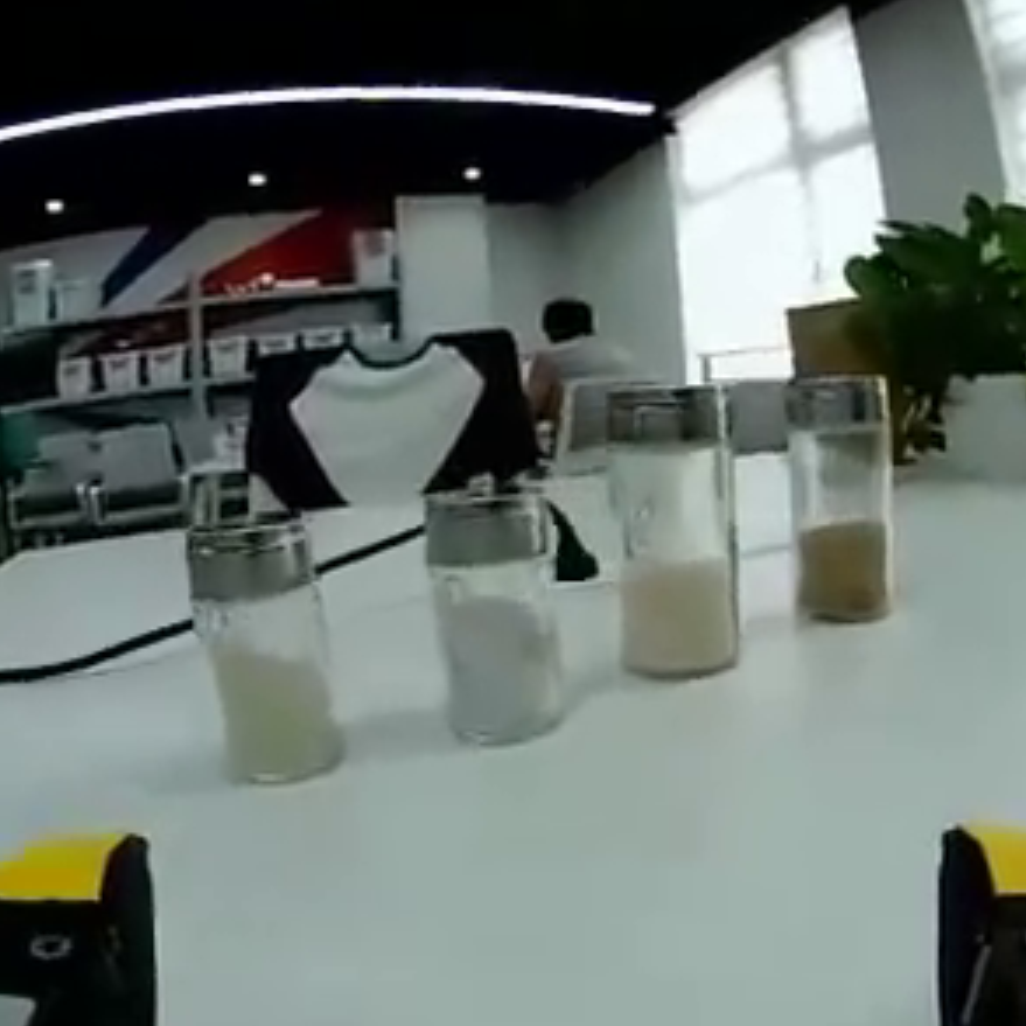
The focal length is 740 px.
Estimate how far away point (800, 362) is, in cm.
107.5
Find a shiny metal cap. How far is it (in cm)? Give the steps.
Location: (642, 411)
Opposite edges: (607, 414), (726, 414)
Span in the image = 726 − 607 = 119 px
Physical span ≈ 4.8 cm
Distance from the camera = focal length × physical span / span in the image = 740 × 4.8 / 119 = 29.8 cm
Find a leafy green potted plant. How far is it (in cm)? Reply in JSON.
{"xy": [992, 316], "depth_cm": 73.4}
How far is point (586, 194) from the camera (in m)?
5.02
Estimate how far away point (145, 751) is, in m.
0.25
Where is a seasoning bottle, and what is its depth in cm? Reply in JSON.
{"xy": [253, 586], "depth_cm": 21.7}
